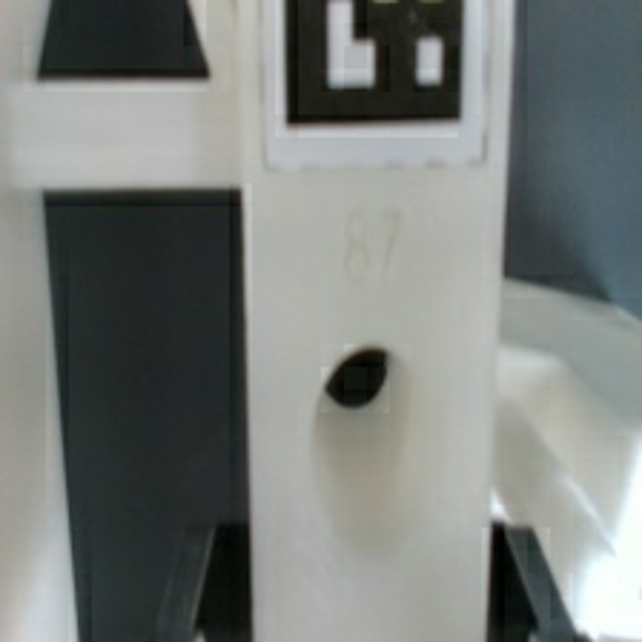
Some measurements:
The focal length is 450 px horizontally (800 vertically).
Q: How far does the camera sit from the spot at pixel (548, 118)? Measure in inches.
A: 7.3 in
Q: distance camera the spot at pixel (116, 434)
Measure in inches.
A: 7.5 in
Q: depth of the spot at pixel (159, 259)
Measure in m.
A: 0.180 m
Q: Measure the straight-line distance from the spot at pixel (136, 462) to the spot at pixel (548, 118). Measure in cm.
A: 18.9 cm
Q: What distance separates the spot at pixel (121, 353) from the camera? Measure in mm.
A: 185 mm
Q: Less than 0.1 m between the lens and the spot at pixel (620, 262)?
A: no
